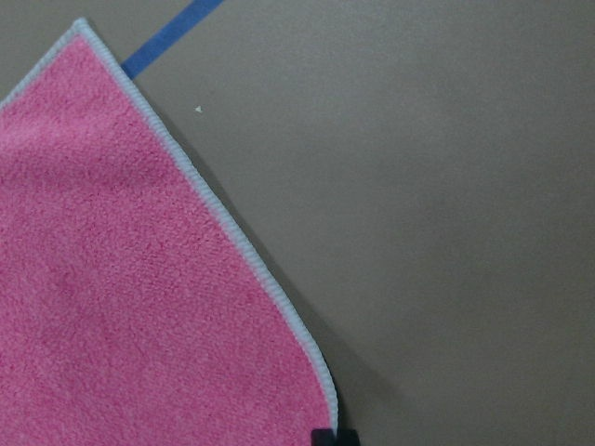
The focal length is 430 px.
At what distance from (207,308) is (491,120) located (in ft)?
0.455

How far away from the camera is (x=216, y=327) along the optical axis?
186 mm

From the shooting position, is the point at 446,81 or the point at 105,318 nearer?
the point at 446,81

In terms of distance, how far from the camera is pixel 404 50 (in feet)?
0.566

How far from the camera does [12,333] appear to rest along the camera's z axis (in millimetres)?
214

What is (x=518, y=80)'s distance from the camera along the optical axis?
0.162m

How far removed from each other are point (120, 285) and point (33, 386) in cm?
6.9

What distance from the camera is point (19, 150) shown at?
0.713 feet

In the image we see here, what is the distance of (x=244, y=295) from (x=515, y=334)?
0.349 ft

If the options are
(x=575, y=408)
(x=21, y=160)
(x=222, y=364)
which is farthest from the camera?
(x=21, y=160)

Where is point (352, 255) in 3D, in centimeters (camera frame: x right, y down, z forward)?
(2.2, 1.4, 17.4)

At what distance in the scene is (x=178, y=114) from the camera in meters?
0.197

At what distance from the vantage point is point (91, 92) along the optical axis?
0.209m

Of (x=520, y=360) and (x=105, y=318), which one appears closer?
(x=520, y=360)

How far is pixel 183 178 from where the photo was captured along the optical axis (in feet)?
0.636

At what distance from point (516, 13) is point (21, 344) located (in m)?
0.266

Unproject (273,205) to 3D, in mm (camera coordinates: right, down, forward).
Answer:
(-10, -7, 184)

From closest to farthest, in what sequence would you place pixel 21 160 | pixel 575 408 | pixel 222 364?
1. pixel 575 408
2. pixel 222 364
3. pixel 21 160

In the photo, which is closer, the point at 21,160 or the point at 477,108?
the point at 477,108

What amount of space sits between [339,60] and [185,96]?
0.236ft

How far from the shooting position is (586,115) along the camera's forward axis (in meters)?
0.155

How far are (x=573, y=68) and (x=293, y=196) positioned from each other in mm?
116

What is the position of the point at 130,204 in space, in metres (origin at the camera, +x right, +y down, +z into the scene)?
(-0.078, -0.008, 0.201)
